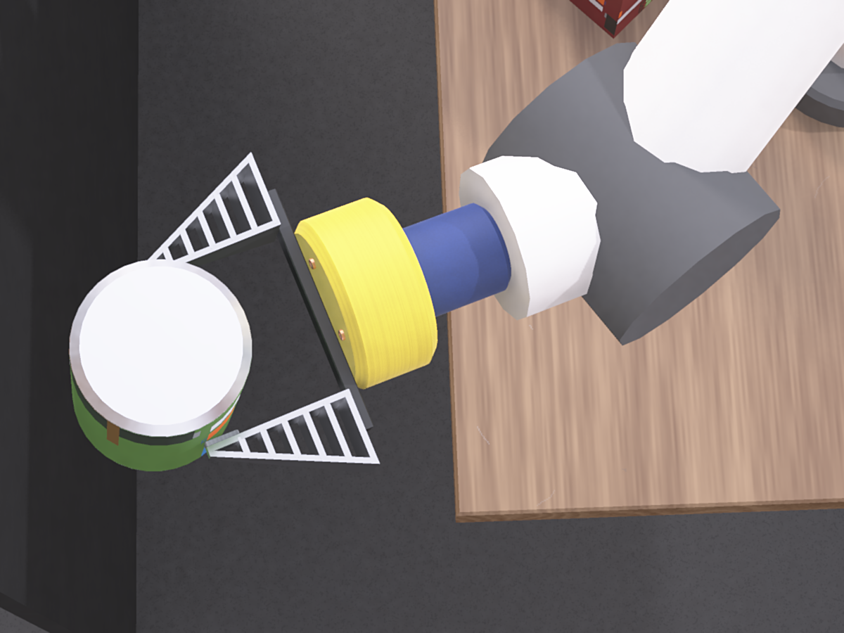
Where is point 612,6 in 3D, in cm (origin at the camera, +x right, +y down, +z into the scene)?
(12.1, -19.7, 117.5)

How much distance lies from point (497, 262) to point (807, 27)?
0.168 metres

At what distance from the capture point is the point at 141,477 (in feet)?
6.575

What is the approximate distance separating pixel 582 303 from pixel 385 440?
0.873 m

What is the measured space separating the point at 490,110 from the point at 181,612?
93.7cm

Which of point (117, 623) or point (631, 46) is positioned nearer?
point (631, 46)

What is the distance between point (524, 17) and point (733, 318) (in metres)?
0.243

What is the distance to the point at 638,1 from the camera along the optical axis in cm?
119.1

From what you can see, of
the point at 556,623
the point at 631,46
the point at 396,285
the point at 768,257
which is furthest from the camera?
the point at 556,623

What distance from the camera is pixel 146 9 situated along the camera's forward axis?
84.68 inches

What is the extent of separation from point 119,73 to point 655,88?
4.120 ft

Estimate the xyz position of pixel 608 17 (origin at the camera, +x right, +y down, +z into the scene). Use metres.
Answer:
(0.121, -0.193, 1.193)

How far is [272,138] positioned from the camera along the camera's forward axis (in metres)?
2.108

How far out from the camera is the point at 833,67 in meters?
1.171

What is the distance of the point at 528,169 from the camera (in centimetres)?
82.2

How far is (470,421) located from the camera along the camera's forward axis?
3.758 feet

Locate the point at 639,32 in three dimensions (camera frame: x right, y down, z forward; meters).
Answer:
(0.143, -0.187, 1.215)

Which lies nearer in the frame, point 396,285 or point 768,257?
point 396,285

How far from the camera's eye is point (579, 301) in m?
1.166

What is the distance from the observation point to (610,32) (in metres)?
1.208

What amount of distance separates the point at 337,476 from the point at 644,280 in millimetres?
1224

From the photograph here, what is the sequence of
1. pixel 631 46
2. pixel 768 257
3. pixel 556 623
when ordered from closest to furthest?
pixel 631 46, pixel 768 257, pixel 556 623
